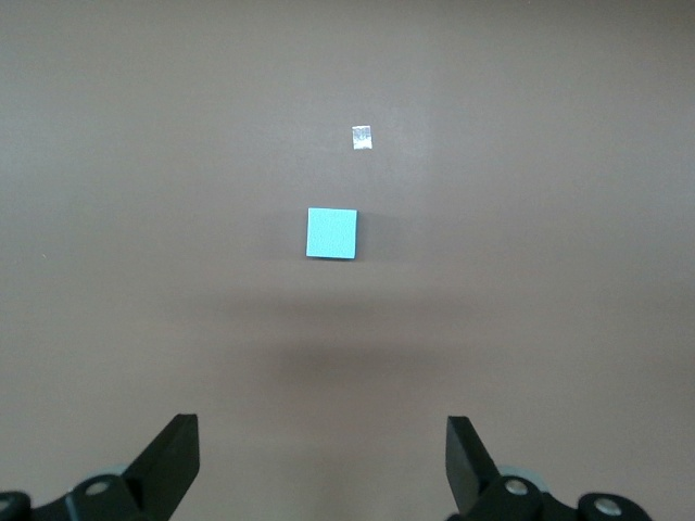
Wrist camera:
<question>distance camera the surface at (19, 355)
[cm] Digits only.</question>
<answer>61.2</answer>
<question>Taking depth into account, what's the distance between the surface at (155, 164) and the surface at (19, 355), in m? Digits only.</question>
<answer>0.352</answer>
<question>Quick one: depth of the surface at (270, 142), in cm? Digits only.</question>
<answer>56.3</answer>
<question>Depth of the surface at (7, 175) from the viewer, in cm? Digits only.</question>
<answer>57.4</answer>
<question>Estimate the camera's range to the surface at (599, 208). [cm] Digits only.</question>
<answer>56.8</answer>
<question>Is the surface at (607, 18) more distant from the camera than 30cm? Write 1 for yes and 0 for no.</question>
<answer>1</answer>
